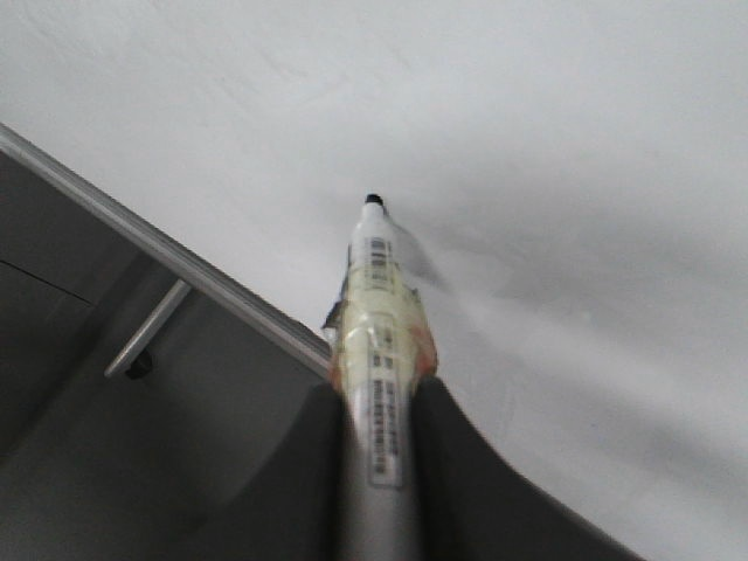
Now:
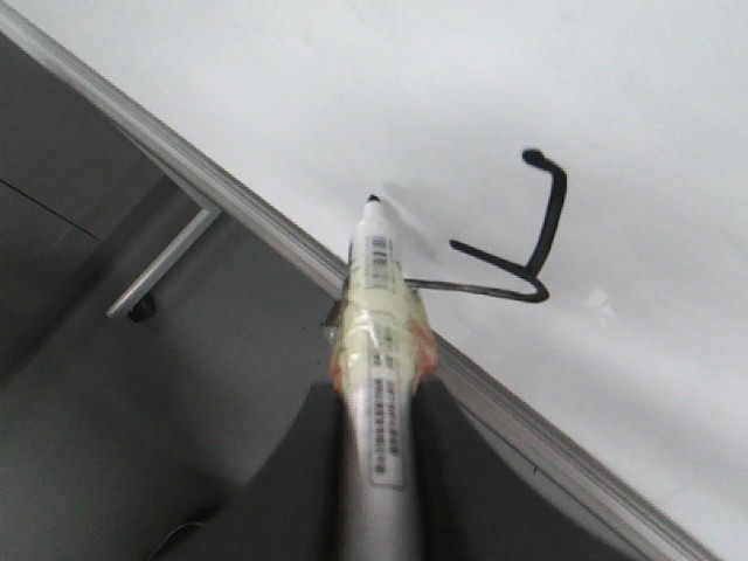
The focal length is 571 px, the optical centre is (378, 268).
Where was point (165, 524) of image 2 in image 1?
out of view
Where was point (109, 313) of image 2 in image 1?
[107, 373]
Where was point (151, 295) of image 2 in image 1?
[147, 351]
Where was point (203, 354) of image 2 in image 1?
[202, 406]
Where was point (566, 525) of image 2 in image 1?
on the gripper
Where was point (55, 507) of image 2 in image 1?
out of view
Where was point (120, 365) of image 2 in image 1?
[122, 424]
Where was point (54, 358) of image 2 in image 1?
[57, 423]
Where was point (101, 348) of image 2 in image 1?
[102, 410]
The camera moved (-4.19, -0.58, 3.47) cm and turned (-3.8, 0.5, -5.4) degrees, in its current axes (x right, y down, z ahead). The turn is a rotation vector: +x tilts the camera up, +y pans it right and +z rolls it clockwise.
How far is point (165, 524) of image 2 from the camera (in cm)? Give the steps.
Match in image 1: out of view, so can't triangulate
Estimated depth ≈ 102.1 cm
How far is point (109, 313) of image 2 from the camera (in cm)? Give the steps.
Match in image 1: (107, 373)
Lens distortion: small
Corrected for the turn = (107, 373) rotated by (3.8, -0.5, 5.4) degrees = (96, 309)
Shift in x = 96 - 109 = -13 px
Pixels from centre = 96 - 378 = -282 px
Depth = (focal length × move right - pixels from centre × move ahead) / shift = (571 × (-4.19) - (-282) × 3.47) / (-13) = (-2392.49 - (-978.54)) / (-13) = -1413.95 / (-13) = 108.8 cm
